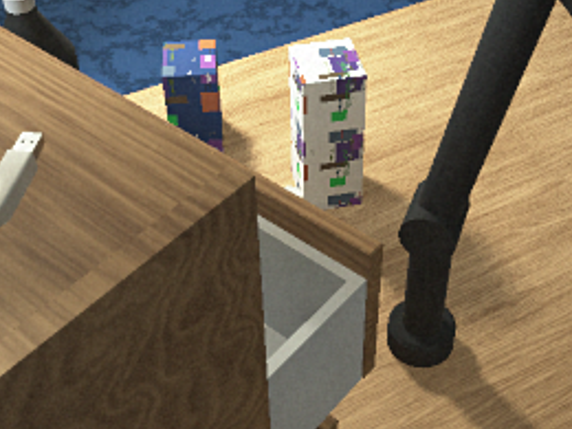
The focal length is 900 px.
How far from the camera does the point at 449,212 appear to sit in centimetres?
79.6

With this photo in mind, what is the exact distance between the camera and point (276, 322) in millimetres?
618

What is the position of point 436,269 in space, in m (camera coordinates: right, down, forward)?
(0.142, 0.051, 0.853)

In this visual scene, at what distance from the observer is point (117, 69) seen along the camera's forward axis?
2.840 m

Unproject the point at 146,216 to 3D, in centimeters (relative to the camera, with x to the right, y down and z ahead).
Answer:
(-5.1, 0.1, 33.0)

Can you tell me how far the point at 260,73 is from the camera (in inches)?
51.62

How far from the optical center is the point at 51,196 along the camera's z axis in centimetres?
33.8

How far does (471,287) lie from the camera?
1017 mm

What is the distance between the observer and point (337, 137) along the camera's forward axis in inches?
40.54

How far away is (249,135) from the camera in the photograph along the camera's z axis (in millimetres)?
1213

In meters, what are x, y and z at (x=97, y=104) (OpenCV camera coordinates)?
(-0.079, -0.046, 0.377)

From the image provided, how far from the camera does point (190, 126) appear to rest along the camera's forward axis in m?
1.151
